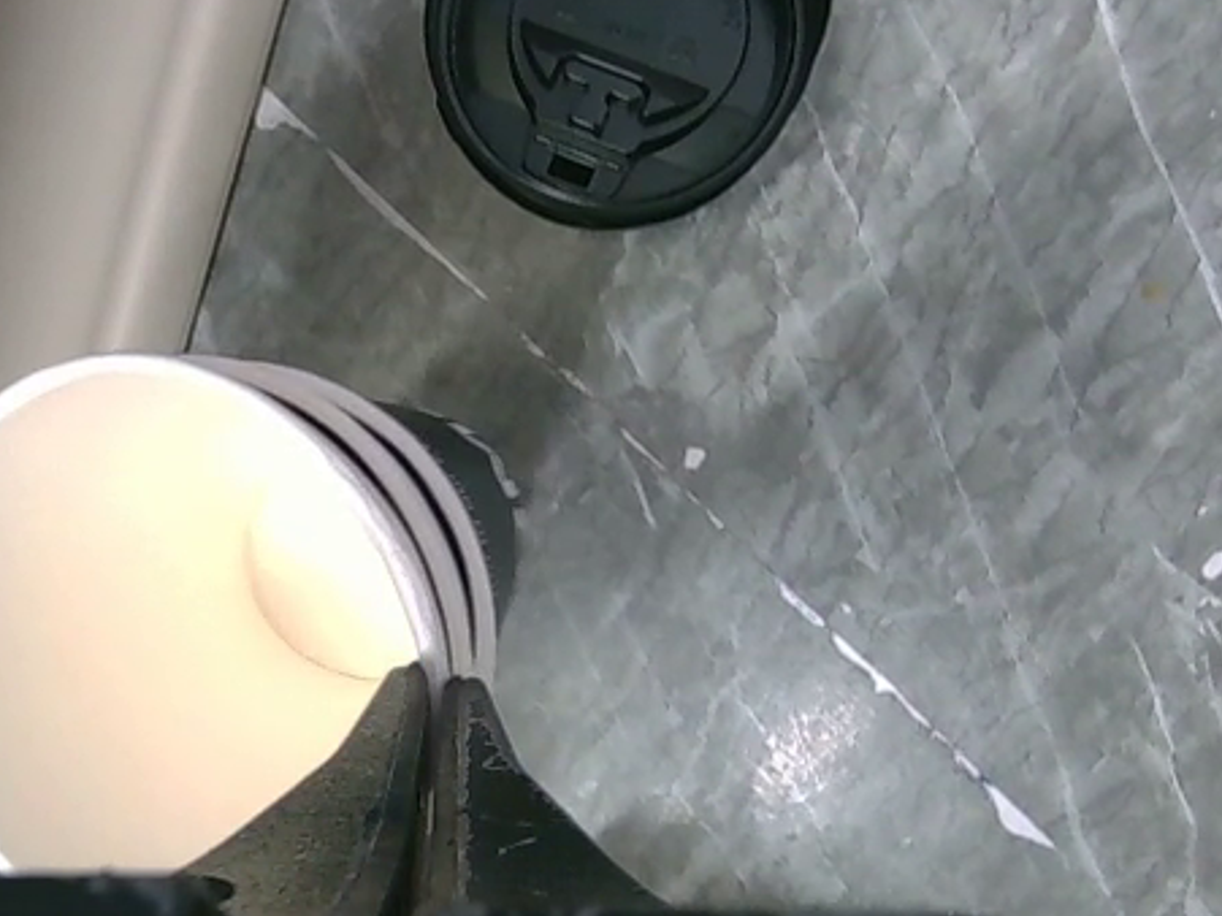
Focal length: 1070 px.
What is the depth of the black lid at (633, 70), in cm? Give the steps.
Real size ≈ 8.9 cm
Edges: (432, 70), (808, 70)
Apparent size = 808 − 432 = 376 px
Depth = focal length × real size ÷ apparent size = 1070 × 8.9 ÷ 376 = 25.3 cm
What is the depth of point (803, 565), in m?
0.304
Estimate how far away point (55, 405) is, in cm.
15.1
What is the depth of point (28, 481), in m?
0.161
